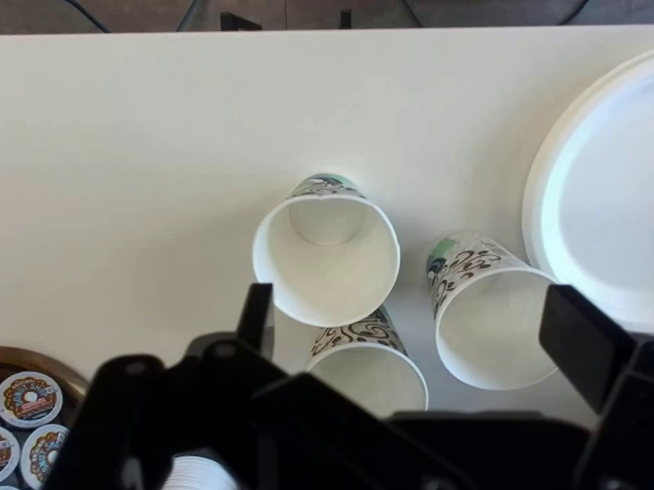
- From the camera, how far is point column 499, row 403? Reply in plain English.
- That's 46.8 cm.
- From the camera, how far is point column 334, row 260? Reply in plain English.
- That's 40.2 cm.
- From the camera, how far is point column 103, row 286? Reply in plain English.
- That's 42.9 cm.
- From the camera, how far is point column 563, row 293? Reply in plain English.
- That's 14.9 cm.
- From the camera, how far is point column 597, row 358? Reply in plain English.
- That's 13.1 cm.
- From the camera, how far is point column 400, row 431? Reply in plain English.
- That's 8.1 cm.
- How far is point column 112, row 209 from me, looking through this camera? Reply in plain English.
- It's roughly 40.5 cm from the lens.
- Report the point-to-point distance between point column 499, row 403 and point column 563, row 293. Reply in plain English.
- They're about 35.7 cm apart.
